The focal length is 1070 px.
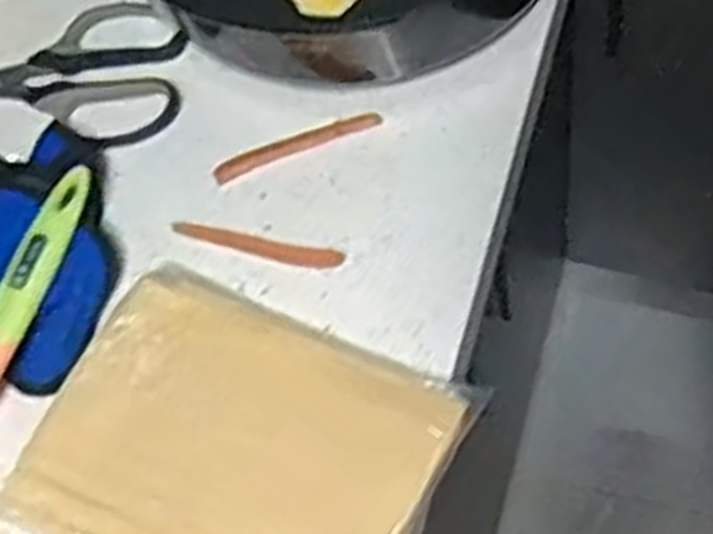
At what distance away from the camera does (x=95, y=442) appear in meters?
0.592

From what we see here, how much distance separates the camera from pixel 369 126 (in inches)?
25.92

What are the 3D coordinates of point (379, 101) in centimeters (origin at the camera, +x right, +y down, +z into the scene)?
(1.7, -10.2, 66.1)

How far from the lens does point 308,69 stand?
2.127ft

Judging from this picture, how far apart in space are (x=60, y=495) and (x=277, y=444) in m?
0.106

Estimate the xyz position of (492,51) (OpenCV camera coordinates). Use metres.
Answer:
(0.083, -0.130, 0.635)

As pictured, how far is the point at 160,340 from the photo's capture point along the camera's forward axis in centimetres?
61.0

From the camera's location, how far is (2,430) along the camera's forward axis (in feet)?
2.017

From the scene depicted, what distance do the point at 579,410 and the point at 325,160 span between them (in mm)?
927

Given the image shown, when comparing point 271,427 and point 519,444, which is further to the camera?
point 519,444

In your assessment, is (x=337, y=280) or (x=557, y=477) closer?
(x=337, y=280)

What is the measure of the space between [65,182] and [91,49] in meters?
0.119

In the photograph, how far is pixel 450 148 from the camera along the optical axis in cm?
63.4

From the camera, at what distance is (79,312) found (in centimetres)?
62.2

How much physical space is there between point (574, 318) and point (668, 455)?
9.32 inches

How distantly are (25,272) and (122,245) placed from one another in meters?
0.057

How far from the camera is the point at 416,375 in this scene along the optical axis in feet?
1.928

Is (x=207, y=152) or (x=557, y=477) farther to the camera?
(x=557, y=477)

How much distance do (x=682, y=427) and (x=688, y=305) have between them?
0.581 feet

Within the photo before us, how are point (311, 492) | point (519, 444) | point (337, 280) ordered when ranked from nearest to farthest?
1. point (311, 492)
2. point (337, 280)
3. point (519, 444)

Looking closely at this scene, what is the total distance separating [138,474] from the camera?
585 millimetres

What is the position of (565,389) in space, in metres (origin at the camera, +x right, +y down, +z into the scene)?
(0.294, 0.170, 1.475)

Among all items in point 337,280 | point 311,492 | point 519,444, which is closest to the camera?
point 311,492
